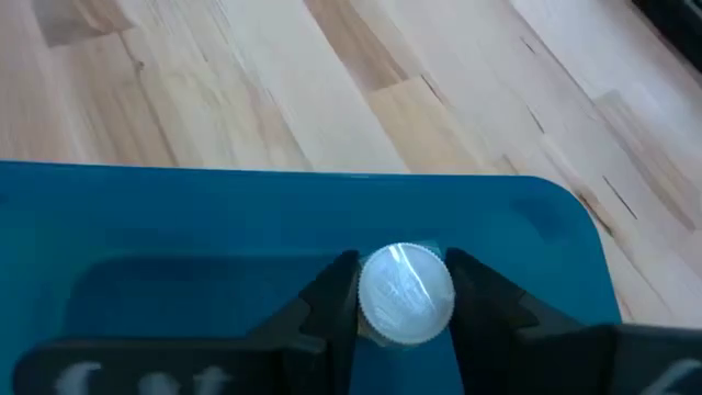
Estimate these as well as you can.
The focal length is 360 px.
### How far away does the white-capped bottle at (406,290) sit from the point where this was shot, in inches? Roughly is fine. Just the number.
4

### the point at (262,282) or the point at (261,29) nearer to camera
point at (262,282)

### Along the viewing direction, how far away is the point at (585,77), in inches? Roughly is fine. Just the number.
9

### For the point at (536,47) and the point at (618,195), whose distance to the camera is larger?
point at (536,47)

